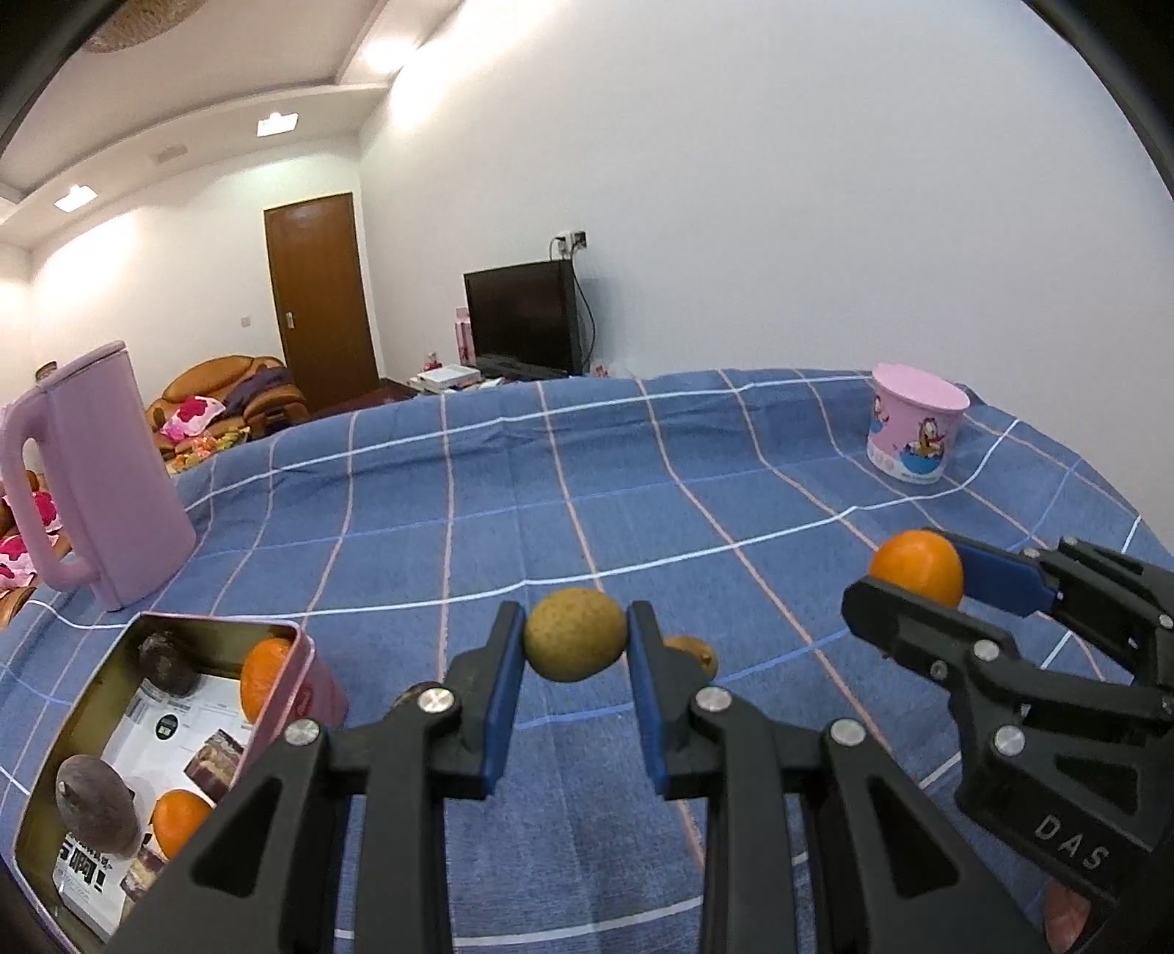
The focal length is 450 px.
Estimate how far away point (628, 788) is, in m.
0.143
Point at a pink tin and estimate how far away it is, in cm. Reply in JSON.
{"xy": [297, 705], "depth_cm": 14.2}
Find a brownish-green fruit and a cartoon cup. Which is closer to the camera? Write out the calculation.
Brownish-green fruit: at (574, 633), depth ≈ 10.5 cm
Cartoon cup: at (914, 426), depth ≈ 29.8 cm
Comparison: 10.5 < 29.8
Answer: brownish-green fruit
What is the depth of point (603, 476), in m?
0.360
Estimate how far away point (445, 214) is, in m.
2.170
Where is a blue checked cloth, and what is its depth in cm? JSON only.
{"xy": [734, 470], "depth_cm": 36.0}
